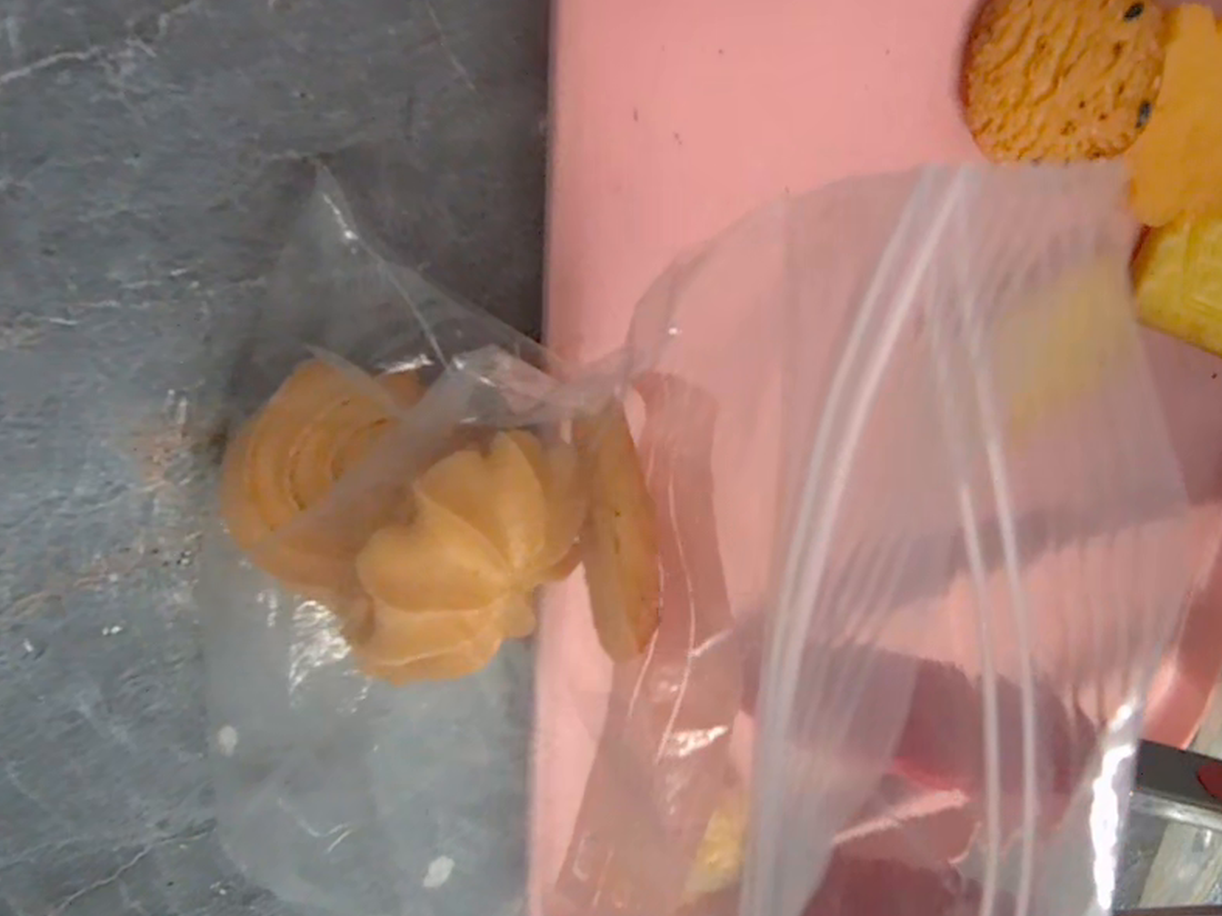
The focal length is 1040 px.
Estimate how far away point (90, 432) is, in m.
0.166
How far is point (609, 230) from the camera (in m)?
0.188
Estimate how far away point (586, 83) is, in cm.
17.4
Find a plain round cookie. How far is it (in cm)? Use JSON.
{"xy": [1069, 36], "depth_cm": 20.2}
